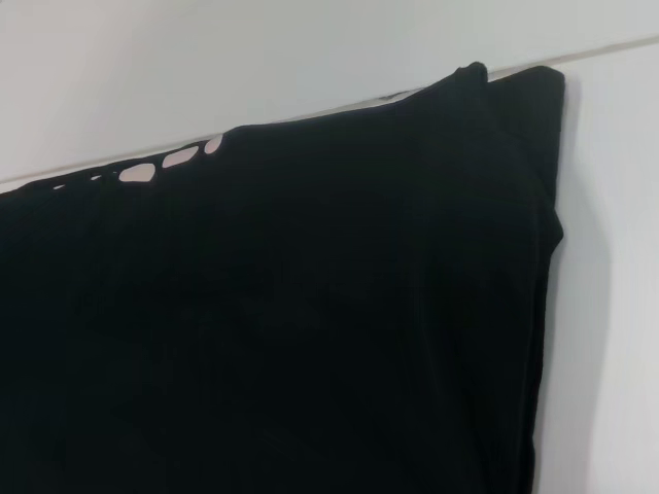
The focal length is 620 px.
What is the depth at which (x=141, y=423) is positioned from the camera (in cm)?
28.4

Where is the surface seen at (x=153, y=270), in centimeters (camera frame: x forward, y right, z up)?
(32.7, -9.5, -1.1)

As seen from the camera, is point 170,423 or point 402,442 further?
point 170,423

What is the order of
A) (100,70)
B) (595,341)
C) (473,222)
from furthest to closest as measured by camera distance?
1. (100,70)
2. (473,222)
3. (595,341)

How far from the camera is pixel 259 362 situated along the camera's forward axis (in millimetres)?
271

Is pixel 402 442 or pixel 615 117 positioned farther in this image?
pixel 615 117

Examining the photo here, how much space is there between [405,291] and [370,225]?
3.9 cm

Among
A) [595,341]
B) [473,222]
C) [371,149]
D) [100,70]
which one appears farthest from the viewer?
[100,70]

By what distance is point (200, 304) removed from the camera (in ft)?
1.007

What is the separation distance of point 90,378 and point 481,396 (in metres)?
0.199

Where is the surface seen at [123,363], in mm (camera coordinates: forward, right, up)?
(312, -106, -57)

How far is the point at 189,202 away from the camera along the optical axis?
0.334 meters

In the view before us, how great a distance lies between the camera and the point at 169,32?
22.44 inches

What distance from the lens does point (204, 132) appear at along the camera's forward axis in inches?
17.03

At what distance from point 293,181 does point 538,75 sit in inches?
4.95

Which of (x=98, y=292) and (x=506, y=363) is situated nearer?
(x=506, y=363)

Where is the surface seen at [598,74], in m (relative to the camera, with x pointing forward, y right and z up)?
(0.298, 0.124, 0.083)

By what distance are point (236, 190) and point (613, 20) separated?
0.683 ft

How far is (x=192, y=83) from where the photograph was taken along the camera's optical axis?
0.487 metres

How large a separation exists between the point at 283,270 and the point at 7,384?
0.574 feet

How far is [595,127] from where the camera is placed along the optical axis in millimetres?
279

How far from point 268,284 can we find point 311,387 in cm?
5.9

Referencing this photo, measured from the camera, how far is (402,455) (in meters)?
0.221
